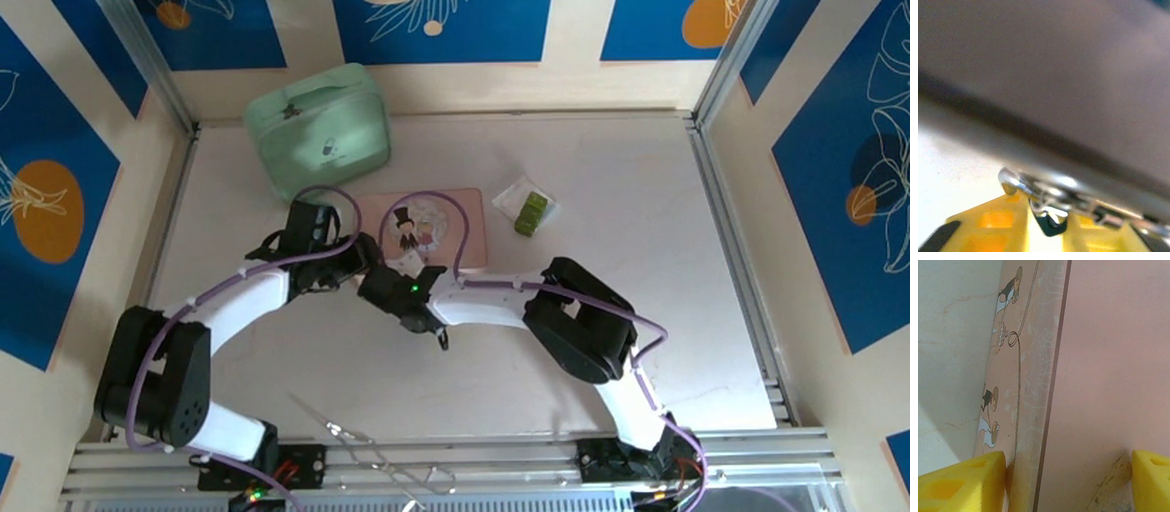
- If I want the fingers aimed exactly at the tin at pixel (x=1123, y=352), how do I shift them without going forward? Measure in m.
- right by 0.022 m; up by 0.040 m
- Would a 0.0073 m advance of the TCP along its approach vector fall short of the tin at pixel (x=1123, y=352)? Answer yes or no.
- yes
